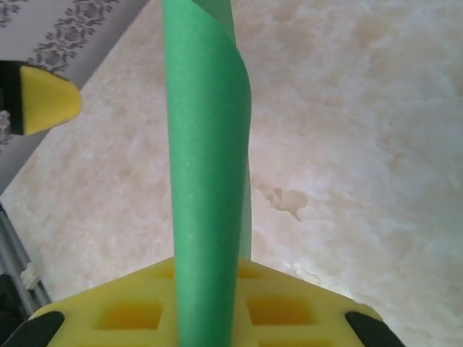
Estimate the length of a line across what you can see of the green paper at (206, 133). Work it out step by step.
Physical size ≈ 1.2 cm
Endpoints: (169, 135), (248, 131)
Apparent size = √((248 − 169)² + (135 − 131)²) = 79 px
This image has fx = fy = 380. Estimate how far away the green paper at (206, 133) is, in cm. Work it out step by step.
Distance = focal length × physical size / apparent size = 380 × 1.2 / 79 = 5.8 cm
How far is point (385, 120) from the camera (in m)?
0.370
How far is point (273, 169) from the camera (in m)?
0.412
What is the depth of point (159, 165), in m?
0.511
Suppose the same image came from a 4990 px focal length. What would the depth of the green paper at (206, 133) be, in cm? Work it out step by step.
Distance = focal length × physical size / apparent size = 4990 × 1.2 / 79 = 75.8 cm
